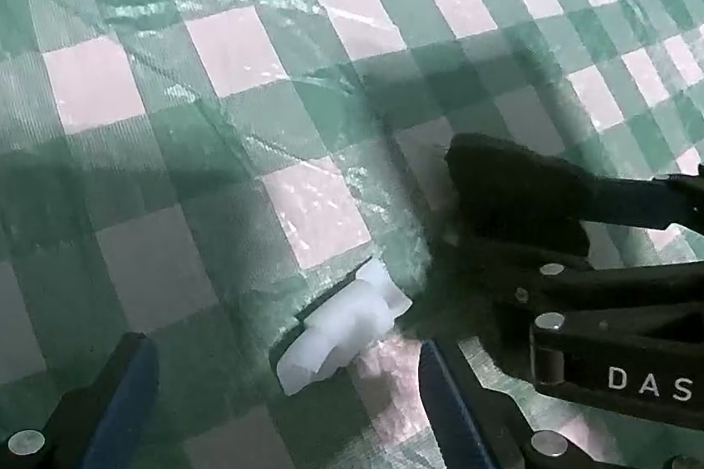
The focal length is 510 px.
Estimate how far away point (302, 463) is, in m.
0.149
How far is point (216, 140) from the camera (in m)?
0.175
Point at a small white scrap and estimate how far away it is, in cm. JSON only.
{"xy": [364, 310], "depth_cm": 15.3}
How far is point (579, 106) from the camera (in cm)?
22.7
